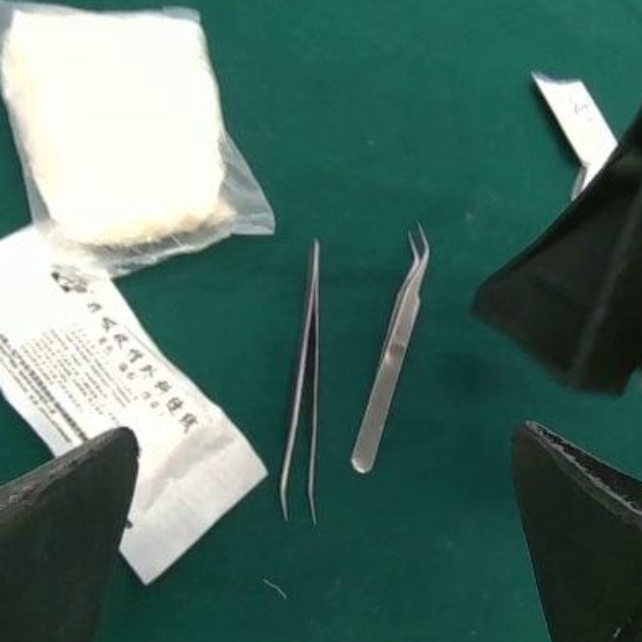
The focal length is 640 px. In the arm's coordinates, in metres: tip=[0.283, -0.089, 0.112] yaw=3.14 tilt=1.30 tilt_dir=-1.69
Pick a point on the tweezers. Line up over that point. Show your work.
Tweezers: pixel (405, 307)
Going straight down, the gripper lands at: (231, 501)
Offset right in the picture ≈ 0.073 m
Offset up in the picture ≈ 0.093 m
Picture right, in the arm's axes = (cos(yaw), sin(yaw)) = (cos(3.14), sin(3.14)) = (-1.000, 0.002)
Picture up, in the arm's axes = (-sin(yaw), cos(yaw)) = (-0.002, -1.000)
Move = offset right × picture right + offset up × picture up = 0.073 × (-1.000, 0.002) + 0.093 × (-0.002, -1.000) = (-0.073, -0.093) m
New position = tip + move = (0.283, -0.089) + (-0.073, -0.093) = (0.210, -0.182) m
Distance to move = √((-0.073)² + (-0.093)²) = 0.118 m
Lined up before moving (within 0.02 m)? 0.118 ≥ 0.02, so no
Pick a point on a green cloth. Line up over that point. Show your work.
Green cloth: pixel (376, 56)
Going straight down, the gripper lands at: (231, 501)
Offset right in the picture ≈ 0.060 m
Offset up in the picture ≈ 0.246 m
Picture right, in the arm's axes = (cos(yaw), sin(yaw)) = (cos(3.14), sin(3.14)) = (-1.000, 0.002)
Picture up, in the arm's axes = (-sin(yaw), cos(yaw)) = (-0.002, -1.000)
Move = offset right × picture right + offset up × picture up = 0.060 × (-1.000, 0.002) + 0.246 × (-0.002, -1.000) = (-0.060, -0.246) m
New position = tip + move = (0.283, -0.089) + (-0.060, -0.246) = (0.223, -0.335) m
Distance to move = √((-0.060)² + (-0.246)²) = 0.253 m
Lined up before moving (within 0.02 m)? 0.253 ≥ 0.02, so no
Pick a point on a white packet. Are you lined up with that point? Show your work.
White packet: pixel (138, 177)
Going straight down, the gripper lands at: (231, 501)
Offset right in the picture ≈ -0.050 m
Offset up in the picture ≈ 0.117 m
Picture right, in the arm's axes = (cos(yaw), sin(yaw)) = (cos(3.14), sin(3.14)) = (-1.000, 0.002)
Picture up, in the arm's axes = (-sin(yaw), cos(yaw)) = (-0.002, -1.000)
Move = offset right × picture right + offset up × picture up = -0.050 × (-1.000, 0.002) + 0.117 × (-0.002, -1.000) = (0.050, -0.117) m
New position = tip + move = (0.283, -0.089) + (0.050, -0.117) = (0.333, -0.206) m
Distance to move = √(0.050² + (-0.117)²) = 0.127 m
Lined up (within 0.02 m)? 0.127 ≥ 0.02, so no
